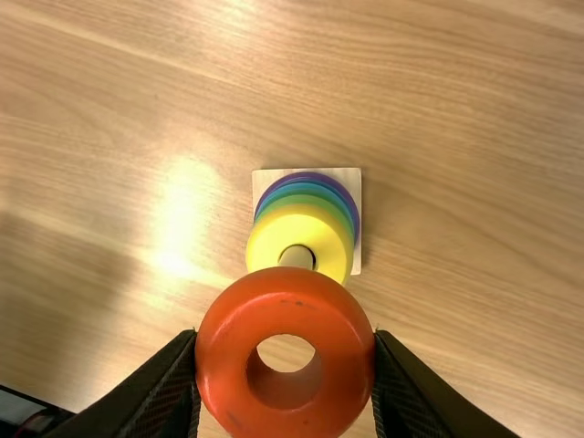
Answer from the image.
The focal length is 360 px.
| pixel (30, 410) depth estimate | 35.6 centimetres |
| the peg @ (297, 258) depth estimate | 14.7 centimetres |
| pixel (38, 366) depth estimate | 34.0 centimetres |
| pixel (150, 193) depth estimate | 30.3 centimetres |
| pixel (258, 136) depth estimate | 28.7 centimetres |
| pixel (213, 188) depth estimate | 29.7 centimetres |
